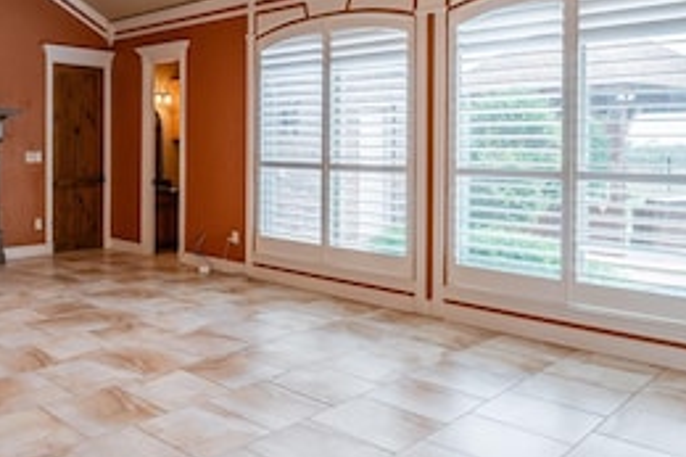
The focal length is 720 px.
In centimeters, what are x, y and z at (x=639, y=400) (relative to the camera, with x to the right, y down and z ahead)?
(146, 85, 444)

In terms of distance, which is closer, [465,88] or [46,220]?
[465,88]

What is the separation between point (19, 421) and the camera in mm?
3284

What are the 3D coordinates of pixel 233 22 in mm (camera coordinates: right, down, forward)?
(-1102, -2071, 7006)

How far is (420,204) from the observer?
5933 millimetres

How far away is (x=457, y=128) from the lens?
5711mm

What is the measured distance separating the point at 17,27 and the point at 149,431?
5453 mm

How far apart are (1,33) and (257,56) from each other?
2781 mm

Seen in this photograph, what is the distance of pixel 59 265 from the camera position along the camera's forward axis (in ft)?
23.5

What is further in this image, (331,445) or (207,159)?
(207,159)

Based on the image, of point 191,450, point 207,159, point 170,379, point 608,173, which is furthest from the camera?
point 207,159

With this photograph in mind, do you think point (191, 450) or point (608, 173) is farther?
point (608, 173)

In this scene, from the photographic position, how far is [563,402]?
428 centimetres

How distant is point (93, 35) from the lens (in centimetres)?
793

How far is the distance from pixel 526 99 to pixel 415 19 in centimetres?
108

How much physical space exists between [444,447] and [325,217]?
10.7ft

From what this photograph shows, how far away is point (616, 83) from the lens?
5010 mm

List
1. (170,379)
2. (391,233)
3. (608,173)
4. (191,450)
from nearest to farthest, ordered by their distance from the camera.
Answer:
(191,450), (170,379), (608,173), (391,233)

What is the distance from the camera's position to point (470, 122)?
564cm

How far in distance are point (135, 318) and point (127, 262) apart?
7.86 ft

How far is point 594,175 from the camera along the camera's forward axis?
514 centimetres

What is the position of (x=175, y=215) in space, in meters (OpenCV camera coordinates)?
(-2.07, -0.16, 8.64)

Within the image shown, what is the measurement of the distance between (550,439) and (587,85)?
239 centimetres
